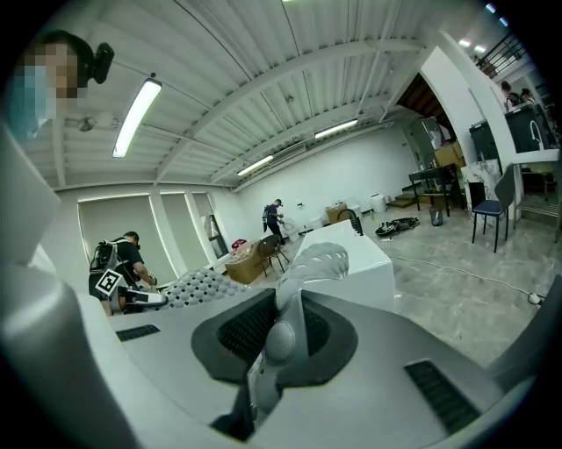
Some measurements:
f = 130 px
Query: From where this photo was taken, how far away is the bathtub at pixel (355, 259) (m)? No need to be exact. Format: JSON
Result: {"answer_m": 0.85}
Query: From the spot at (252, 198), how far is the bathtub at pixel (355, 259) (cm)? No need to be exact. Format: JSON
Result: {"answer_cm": 476}
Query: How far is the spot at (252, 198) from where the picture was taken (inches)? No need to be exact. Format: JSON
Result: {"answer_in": 204}
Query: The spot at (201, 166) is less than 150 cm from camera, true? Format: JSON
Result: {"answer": false}
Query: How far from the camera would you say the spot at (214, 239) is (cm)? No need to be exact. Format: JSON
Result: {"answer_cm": 392}
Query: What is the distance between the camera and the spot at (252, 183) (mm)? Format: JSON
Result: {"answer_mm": 5074}
